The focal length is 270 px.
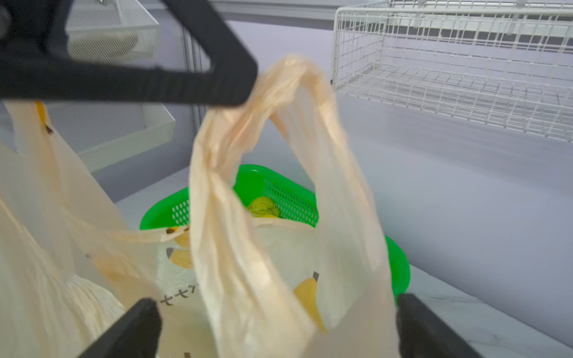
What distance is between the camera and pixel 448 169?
43.4 cm

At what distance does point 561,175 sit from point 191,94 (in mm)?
469

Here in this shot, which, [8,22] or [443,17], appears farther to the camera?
[443,17]

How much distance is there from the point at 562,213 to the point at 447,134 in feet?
0.532

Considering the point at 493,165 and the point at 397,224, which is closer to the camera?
the point at 493,165

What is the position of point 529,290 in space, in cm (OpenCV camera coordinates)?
(36.1, 15.3, 43.5)

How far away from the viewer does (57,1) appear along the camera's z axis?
69 millimetres

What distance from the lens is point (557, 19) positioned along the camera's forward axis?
29.2 cm

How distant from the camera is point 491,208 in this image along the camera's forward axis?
16.59 inches

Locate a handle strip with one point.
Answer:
(226, 239)

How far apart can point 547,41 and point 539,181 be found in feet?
0.551

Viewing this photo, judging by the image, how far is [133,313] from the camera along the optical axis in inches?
3.23

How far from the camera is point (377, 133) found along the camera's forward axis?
18.83 inches

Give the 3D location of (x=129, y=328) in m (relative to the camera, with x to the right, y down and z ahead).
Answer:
(-0.044, 0.039, 0.077)

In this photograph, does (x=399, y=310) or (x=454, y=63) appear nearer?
(x=399, y=310)

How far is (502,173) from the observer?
395 mm

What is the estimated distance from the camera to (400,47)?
390 mm

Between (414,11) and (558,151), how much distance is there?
24.5 cm
